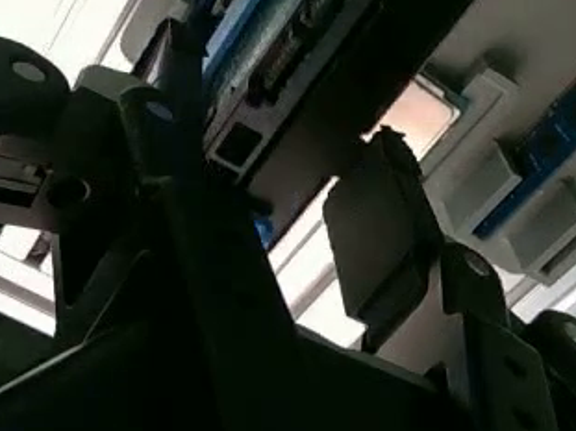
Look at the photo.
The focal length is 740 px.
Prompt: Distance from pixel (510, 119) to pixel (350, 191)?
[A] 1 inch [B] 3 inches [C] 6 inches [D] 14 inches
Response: C

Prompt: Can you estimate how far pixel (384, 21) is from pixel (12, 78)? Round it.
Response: 2 inches

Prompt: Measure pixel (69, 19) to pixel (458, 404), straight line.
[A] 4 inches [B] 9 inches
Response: B

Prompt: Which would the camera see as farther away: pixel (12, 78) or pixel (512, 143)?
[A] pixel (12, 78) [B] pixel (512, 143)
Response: B

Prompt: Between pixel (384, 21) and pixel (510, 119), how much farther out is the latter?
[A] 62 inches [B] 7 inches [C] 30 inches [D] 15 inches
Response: B

